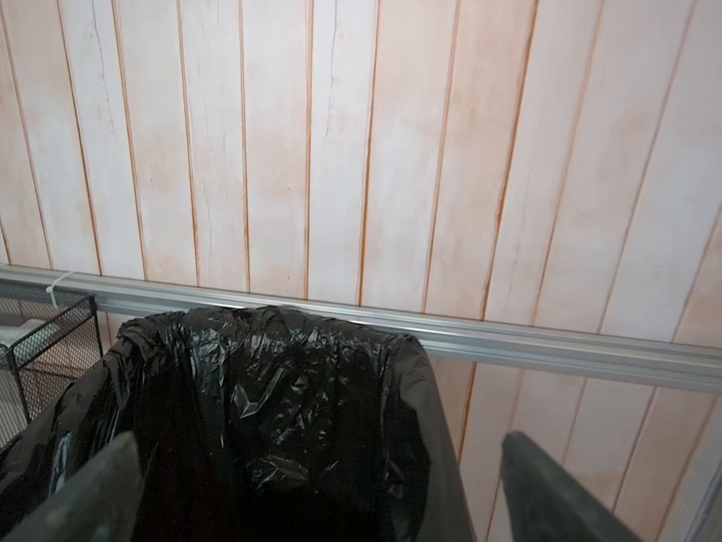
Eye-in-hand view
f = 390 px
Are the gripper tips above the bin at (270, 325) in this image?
no

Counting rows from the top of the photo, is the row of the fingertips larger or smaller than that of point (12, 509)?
smaller

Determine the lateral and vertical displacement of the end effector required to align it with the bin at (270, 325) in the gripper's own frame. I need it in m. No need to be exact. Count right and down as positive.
-0.04, 0.17

